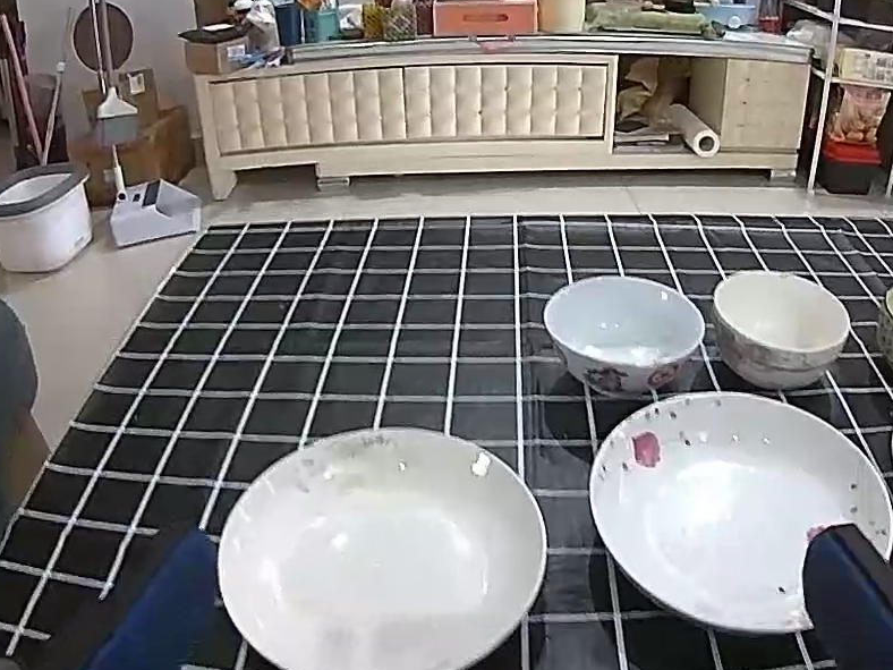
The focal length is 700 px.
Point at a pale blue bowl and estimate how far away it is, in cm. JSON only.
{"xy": [622, 335], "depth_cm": 50.8}
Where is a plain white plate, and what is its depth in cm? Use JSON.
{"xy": [382, 556], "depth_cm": 36.0}
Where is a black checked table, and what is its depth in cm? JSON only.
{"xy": [382, 298], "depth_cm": 59.3}
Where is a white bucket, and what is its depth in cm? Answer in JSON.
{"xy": [36, 219], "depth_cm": 137.3}
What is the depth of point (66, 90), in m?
1.763
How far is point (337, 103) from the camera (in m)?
1.684
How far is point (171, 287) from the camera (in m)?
0.611
